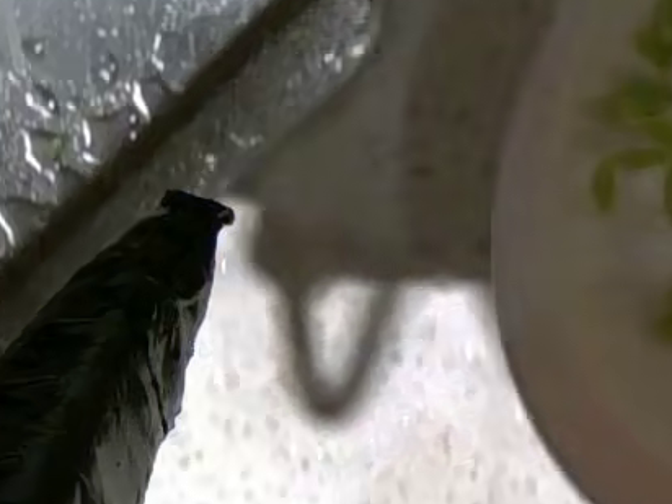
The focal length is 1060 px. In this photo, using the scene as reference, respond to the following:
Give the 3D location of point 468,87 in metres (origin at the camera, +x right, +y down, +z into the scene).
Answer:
(0.022, -0.027, 0.177)

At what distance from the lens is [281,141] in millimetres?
188

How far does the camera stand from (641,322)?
0.178 m

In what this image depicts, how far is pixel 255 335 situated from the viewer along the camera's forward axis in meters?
0.202

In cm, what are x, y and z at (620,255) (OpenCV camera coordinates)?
(4.8, 0.0, 17.6)

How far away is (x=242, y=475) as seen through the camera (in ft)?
0.703

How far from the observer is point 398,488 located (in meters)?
0.210

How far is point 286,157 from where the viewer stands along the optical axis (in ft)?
0.620

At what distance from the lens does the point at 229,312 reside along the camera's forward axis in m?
0.201

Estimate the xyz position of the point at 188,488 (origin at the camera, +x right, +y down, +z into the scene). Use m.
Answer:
(-0.029, 0.048, 0.217)

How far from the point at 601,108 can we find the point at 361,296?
56mm

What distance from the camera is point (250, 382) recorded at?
20.6 centimetres

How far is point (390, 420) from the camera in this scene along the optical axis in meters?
0.204
